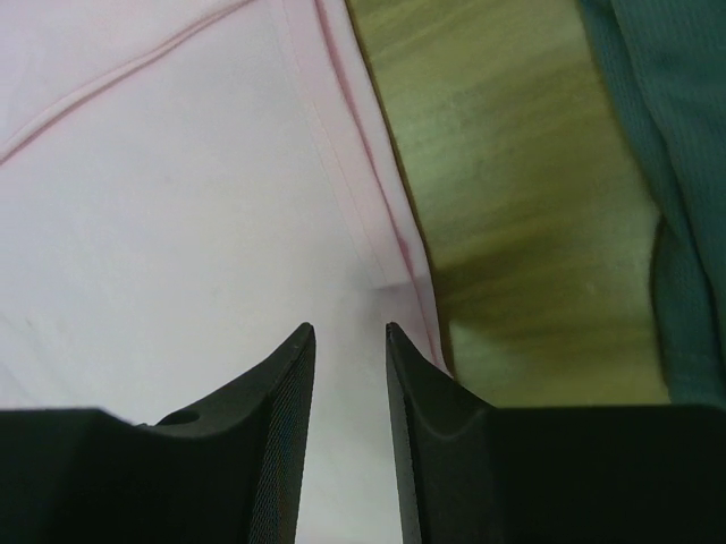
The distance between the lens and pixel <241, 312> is 198 millimetres.
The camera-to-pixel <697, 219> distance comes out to 100 millimetres.
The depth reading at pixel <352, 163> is 153 millimetres.
